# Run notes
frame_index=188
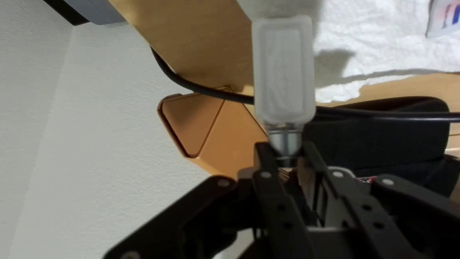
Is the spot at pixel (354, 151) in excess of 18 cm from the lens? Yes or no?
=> yes
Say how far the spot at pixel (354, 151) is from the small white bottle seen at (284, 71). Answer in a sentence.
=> The direct distance between the spot at pixel (354, 151) and the small white bottle seen at (284, 71) works out to 18.0 cm.
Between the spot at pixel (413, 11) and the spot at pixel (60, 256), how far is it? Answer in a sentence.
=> From the spot at pixel (60, 256) to the spot at pixel (413, 11) it is 95.1 cm.
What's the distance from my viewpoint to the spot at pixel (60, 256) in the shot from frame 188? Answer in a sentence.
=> The spot at pixel (60, 256) in the shot from frame 188 appears at a camera distance of 81.3 cm.
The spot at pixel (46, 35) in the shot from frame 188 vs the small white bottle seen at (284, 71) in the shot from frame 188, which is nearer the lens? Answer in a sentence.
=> Comparing the spot at pixel (46, 35) in the shot from frame 188 with the small white bottle seen at (284, 71) in the shot from frame 188, the nearer to the camera is the small white bottle seen at (284, 71) in the shot from frame 188.
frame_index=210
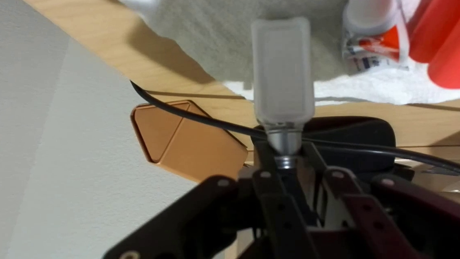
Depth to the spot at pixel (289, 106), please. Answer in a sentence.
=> Seen from the camera, the spot at pixel (289, 106) lies at a depth of 15.9 cm.
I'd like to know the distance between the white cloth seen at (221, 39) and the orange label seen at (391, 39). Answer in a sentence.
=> The real-world distance between the white cloth seen at (221, 39) and the orange label seen at (391, 39) is approximately 9.4 cm.
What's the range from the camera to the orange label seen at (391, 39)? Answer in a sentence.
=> As far as I can tell, the orange label seen at (391, 39) is 14.6 cm from the camera.
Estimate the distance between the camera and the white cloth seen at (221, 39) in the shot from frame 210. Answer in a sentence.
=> The white cloth seen at (221, 39) in the shot from frame 210 sits 18.7 cm from the camera.
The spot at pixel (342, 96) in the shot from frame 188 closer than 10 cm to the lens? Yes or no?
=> no
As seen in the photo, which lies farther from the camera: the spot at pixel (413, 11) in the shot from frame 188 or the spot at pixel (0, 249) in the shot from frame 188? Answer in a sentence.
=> Comparing the spot at pixel (413, 11) in the shot from frame 188 with the spot at pixel (0, 249) in the shot from frame 188, the object at greater depth is the spot at pixel (0, 249) in the shot from frame 188.
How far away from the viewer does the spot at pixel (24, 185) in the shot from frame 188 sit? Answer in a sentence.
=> The distance between the lens and the spot at pixel (24, 185) in the shot from frame 188 is 90.7 cm.
